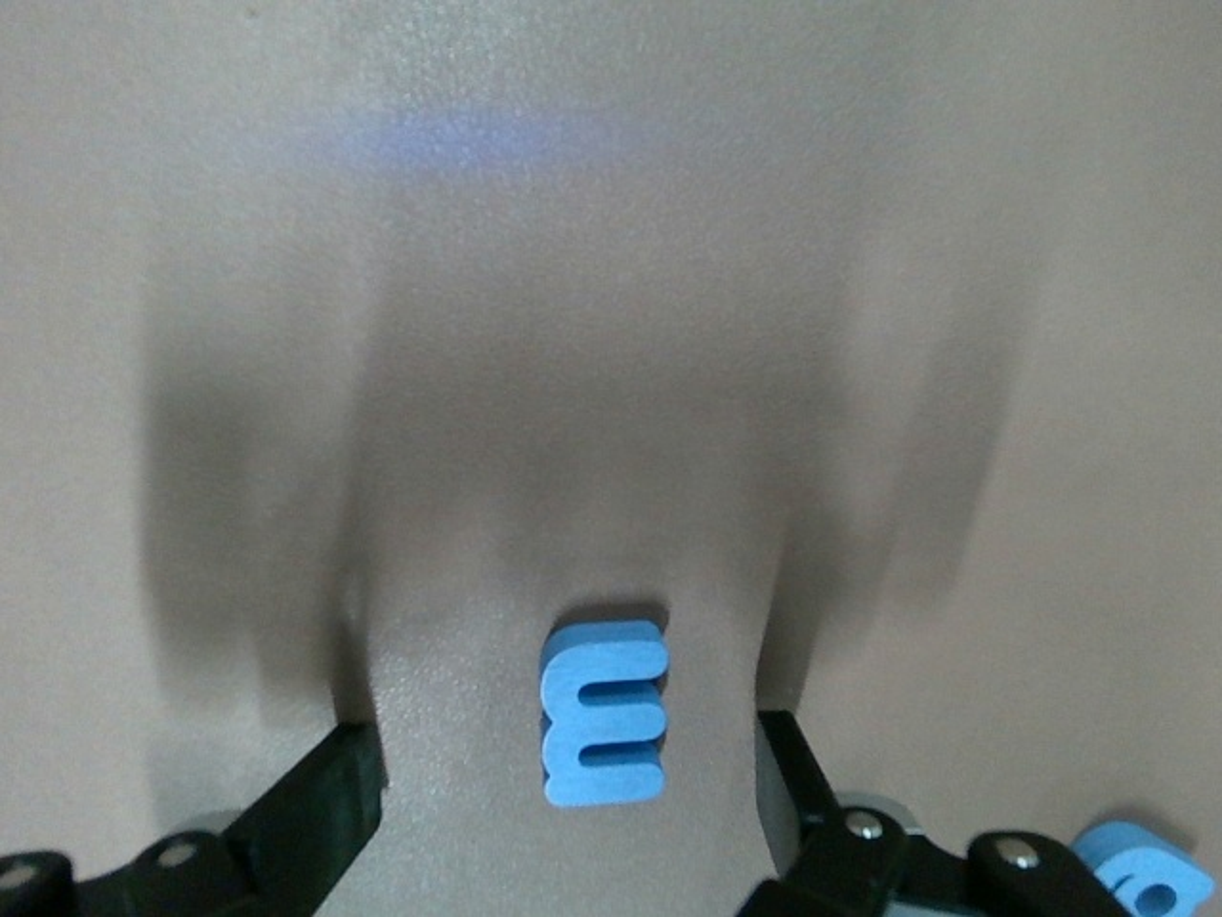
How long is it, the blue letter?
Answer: I'd guess 37 mm.
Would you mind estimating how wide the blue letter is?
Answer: That'd be about 23 mm.
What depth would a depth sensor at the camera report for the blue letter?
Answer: Maybe 138 mm.
